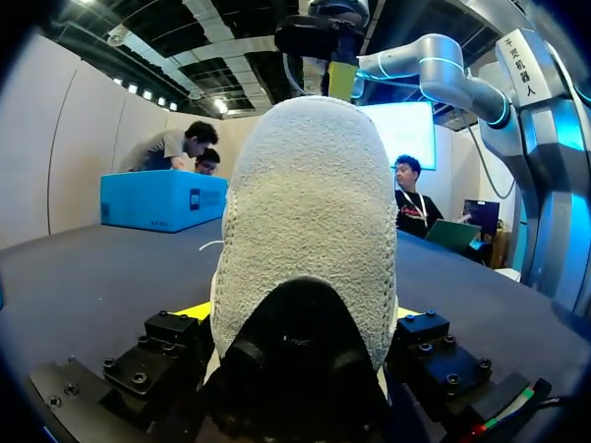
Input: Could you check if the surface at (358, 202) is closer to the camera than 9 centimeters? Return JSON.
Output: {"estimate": true}
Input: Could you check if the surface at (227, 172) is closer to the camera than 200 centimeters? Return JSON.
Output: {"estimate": false}
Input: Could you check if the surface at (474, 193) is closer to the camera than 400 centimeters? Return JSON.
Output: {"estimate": true}
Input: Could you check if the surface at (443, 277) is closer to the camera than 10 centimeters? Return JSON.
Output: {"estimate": false}
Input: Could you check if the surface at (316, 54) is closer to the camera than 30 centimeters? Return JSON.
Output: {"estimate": true}
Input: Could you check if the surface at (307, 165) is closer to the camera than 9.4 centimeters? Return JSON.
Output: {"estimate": true}
